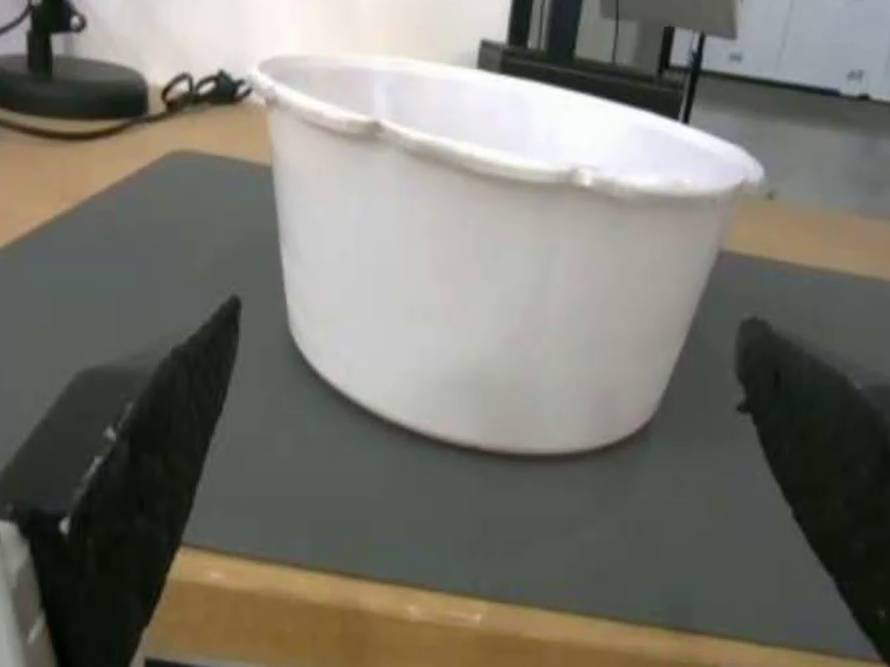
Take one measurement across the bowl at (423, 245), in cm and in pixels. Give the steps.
True size ≈ 18.2 cm
Endpoints: (275, 208), (695, 313)
Size in the image = √((695 - 275)² + (313 - 208)²) = 433 px
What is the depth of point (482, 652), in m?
0.21
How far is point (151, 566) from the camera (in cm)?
9.6
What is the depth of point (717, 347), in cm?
39.9
